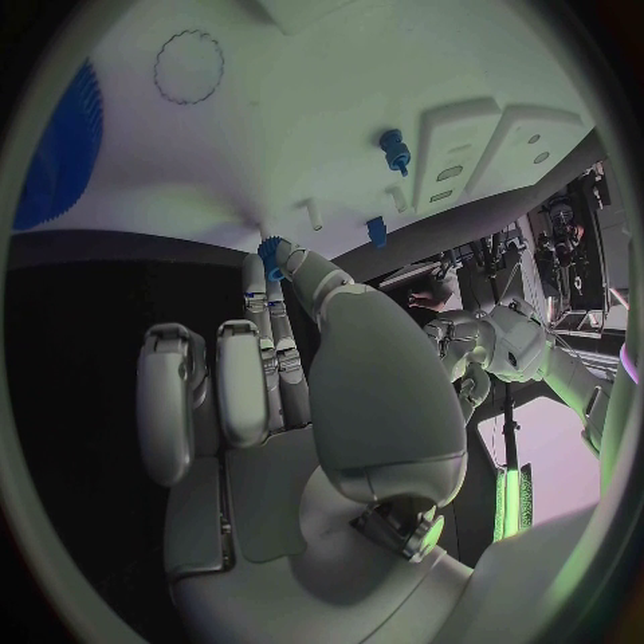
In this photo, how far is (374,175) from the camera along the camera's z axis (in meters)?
0.11

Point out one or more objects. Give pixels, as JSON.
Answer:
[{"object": "large blue gear", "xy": [61, 149]}, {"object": "small blue gear", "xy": [273, 251]}]

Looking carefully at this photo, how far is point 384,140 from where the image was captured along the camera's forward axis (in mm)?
80

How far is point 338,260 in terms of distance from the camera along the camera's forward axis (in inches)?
11.46

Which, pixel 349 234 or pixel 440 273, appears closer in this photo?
pixel 349 234

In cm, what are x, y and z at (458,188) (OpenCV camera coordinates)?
(13.9, -10.5, 12.8)

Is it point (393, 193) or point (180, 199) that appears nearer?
point (180, 199)

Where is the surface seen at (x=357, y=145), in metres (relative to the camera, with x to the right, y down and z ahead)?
(0.023, -0.080, 0.083)

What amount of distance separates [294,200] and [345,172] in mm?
39

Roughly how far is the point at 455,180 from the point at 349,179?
0.10 m

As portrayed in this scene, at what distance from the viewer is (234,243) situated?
13.6 centimetres

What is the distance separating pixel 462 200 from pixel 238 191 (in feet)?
0.82

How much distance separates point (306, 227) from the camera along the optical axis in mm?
158

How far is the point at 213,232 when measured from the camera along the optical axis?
0.11m

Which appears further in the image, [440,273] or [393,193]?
[440,273]

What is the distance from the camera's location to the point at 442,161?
0.302 ft

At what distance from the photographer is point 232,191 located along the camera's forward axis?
8.6 centimetres

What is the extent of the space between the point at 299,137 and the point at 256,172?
27mm
